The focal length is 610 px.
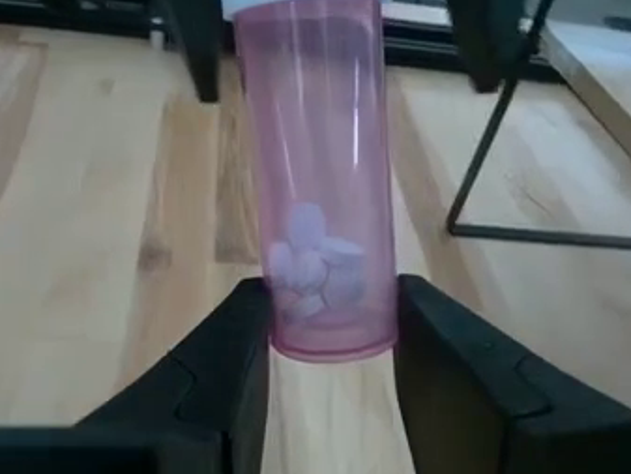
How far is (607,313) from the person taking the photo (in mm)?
385

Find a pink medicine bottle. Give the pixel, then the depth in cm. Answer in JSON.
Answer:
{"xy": [311, 160], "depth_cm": 8.9}

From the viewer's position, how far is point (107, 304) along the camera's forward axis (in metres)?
0.312

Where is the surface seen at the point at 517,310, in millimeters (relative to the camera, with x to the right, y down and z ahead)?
(119, 43, 372)

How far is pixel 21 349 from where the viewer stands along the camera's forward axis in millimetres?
281

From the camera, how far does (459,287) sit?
375 mm

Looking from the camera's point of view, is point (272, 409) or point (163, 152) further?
point (163, 152)

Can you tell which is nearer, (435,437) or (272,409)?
(435,437)

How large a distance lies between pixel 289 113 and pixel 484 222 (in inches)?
14.28

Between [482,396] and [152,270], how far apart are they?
0.286 meters

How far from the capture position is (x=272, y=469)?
0.873ft

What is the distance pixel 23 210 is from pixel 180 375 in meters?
0.325

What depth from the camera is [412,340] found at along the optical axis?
0.303 feet

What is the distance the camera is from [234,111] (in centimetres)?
47.8

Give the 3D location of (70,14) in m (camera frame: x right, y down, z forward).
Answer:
(-0.223, -0.202, 0.521)

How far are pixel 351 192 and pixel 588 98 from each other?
0.227 m

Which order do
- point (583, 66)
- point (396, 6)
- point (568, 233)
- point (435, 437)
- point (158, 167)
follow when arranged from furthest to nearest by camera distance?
point (396, 6) > point (568, 233) > point (158, 167) > point (583, 66) > point (435, 437)

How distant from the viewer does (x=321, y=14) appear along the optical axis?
0.085 meters
